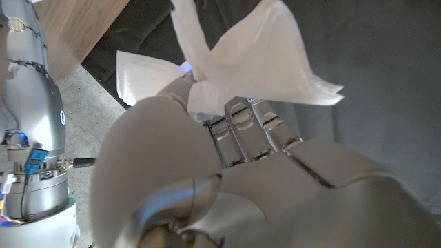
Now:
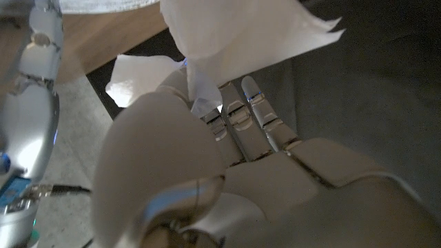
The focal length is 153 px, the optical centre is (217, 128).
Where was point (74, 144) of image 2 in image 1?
[93, 131]
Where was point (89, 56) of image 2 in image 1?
[75, 42]
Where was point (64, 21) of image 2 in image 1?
[36, 10]
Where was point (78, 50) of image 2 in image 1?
[62, 38]
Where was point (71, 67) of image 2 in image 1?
[63, 57]
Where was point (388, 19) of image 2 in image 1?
out of view
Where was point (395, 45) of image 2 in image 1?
out of view
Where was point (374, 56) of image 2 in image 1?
out of view
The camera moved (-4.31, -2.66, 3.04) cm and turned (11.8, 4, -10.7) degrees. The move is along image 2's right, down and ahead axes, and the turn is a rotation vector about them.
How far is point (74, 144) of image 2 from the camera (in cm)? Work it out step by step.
In image 1: (93, 131)
Lens distortion: small
With the camera's turn undone = (93, 131) rotated by (-11.8, -4, 10.7) degrees = (72, 138)
Shift in y = 138 - 144 = -6 px, too small to triangulate
Depth: about 86.7 cm
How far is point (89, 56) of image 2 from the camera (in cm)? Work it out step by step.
In image 1: (75, 42)
Lens distortion: small, but non-square pixels can throw off triangulation
Depth: about 43.7 cm
